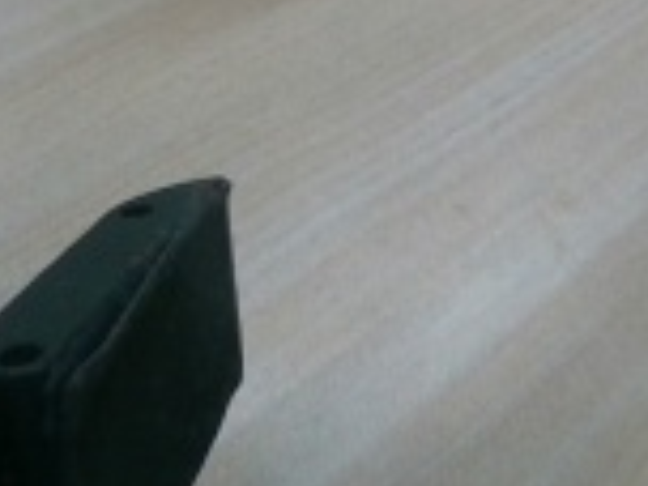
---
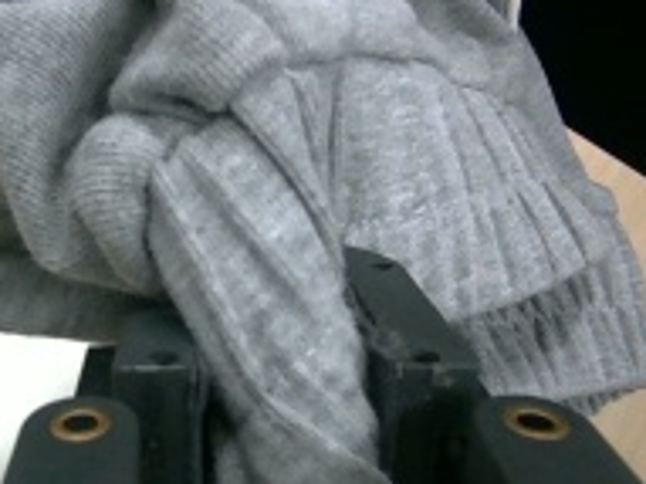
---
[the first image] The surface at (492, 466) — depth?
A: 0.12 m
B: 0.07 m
A
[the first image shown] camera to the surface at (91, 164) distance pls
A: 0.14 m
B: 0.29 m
A
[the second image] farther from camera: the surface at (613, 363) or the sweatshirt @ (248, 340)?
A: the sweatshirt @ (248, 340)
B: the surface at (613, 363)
B
